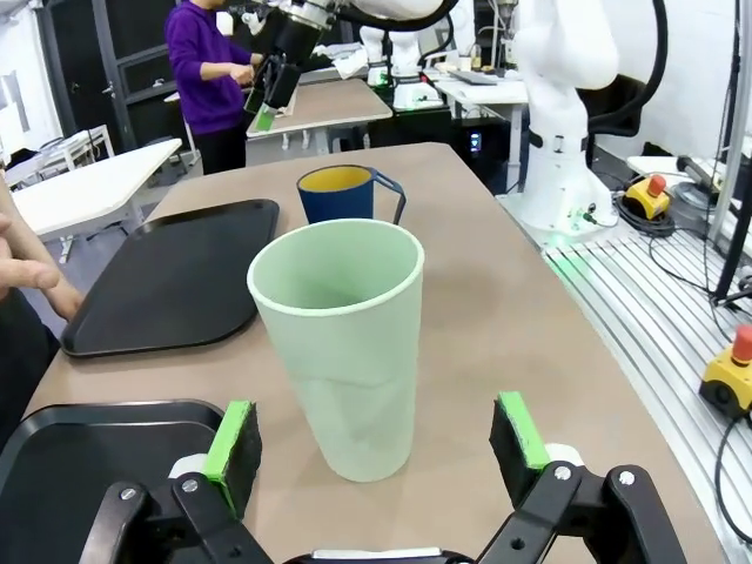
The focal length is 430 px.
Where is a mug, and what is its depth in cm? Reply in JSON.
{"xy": [335, 193], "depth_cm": 39.0}
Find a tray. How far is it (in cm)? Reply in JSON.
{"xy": [170, 290], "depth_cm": 48.9}
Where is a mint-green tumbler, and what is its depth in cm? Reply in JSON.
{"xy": [335, 287], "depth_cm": 25.9}
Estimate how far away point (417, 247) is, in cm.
20.9
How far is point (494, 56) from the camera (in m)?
3.676
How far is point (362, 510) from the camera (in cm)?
25.3
